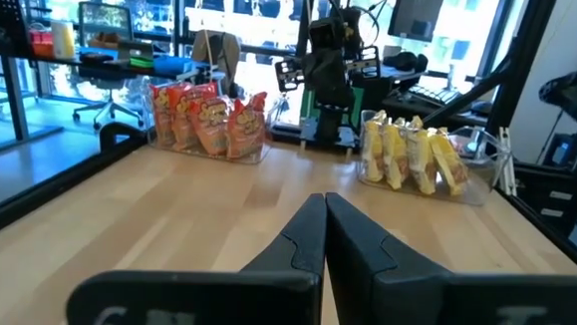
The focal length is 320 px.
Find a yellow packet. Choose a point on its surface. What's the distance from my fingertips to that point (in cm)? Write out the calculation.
Where the fingertips would meet: pixel (321, 205), depth: about 11.0 cm
Yellow packet: pixel (453, 169), depth: about 57.1 cm
Ahead = object depth - fingertip depth = 57.1 - 11.0 = 46.1 cm
Right of the fingertips: about 27.8 cm
Down from the fingertips: about 1.8 cm
Straight-line distance = sqrt(ahead^2 + right^2 + down^2) = sqrt(46.1^2 + 27.8^2 + 1.8^2) = 53.9 cm
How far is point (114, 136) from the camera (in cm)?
62.9
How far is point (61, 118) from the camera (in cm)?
312.8
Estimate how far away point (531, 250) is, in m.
0.46
